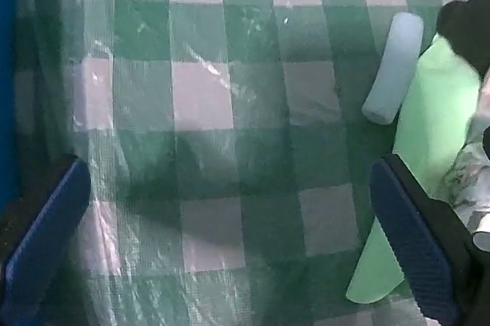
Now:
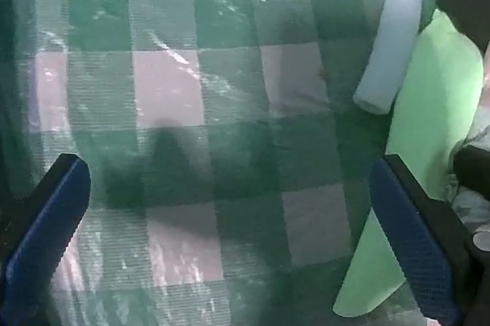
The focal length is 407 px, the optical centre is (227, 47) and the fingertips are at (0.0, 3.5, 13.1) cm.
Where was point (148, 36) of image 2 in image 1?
[185, 49]
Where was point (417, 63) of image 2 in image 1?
[418, 80]
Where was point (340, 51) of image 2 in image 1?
[351, 69]
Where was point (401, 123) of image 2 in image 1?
[403, 132]
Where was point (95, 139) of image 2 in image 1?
[137, 139]
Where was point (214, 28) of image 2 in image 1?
[243, 44]
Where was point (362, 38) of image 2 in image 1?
[371, 58]
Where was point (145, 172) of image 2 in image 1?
[180, 169]
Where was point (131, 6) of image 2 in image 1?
[170, 22]
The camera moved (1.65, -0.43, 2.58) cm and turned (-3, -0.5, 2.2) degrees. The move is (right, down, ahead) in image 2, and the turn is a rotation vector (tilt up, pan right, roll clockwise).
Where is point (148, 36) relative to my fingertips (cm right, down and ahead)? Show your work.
In image 1: (185, 49)
Lens distortion: small
With the camera's turn undone = (185, 49) rotated by (3, 0.5, -2.2) degrees = (188, 29)
Shift in x = 188 − 148 = 40 px
Pixels from centre = 188 − 227 = -39 px
Depth = (focal length × move right − pixels from centre × move ahead) ÷ shift = (407 × 1.65 − (-39) × 2.58) ÷ 40 = (671.55 − (-100.62)) ÷ 40 = 772.17 ÷ 40 = 19.3 cm
Right of the camera = (x − centre x) × depth ÷ focal length = (148 − 227) × 19.3 ÷ 407 = -3.7 cm
Down from the camera = (y − centre y) × depth ÷ focal length = (36 − 47) × 19.3 ÷ 407 = -0.5 cm
Offset = (right, down, depth) − fingertips = (-3.7, -0.5, 19.3) − (0.0, 3.5, 13.1) = (-3.7, -4.0, 6.2) cm
Between the fingers? no
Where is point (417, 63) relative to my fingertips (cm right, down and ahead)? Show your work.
In image 1: (418, 80)
Lens distortion: too large to triangulate
Depth by eye ≈ 18.6 cm
Right of the camera ≈ 9.4 cm
Down from the camera ≈ 0.8 cm
Offset = (right, down, depth) − fingertips = (9.4, 0.8, 18.6) − (0.0, 3.5, 13.1) = (9.4, -2.7, 5.5) cm
Between the fingers? no
